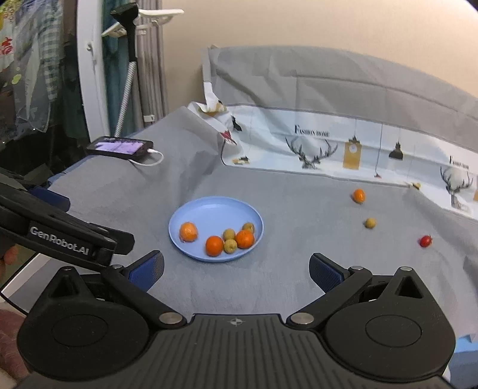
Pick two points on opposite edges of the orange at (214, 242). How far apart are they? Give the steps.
Real span ≈ 3.9 cm
Edges: (214, 235), (214, 256)
Span in the image = 256 - 235 = 21 px
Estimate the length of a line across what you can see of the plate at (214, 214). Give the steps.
Real span ≈ 19.8 cm
Edges: (168, 229), (263, 229)
Span in the image = 263 - 168 = 95 px
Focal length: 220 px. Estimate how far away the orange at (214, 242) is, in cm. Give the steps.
Distance = focal length · real span / span in the image = 220 · 3.9 / 21 = 40.9 cm
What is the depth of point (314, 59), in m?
0.63
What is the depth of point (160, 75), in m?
1.00
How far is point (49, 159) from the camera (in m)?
1.10
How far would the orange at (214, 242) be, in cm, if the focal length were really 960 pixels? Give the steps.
Distance = focal length · real span / span in the image = 960 · 3.9 / 21 = 178.3 cm
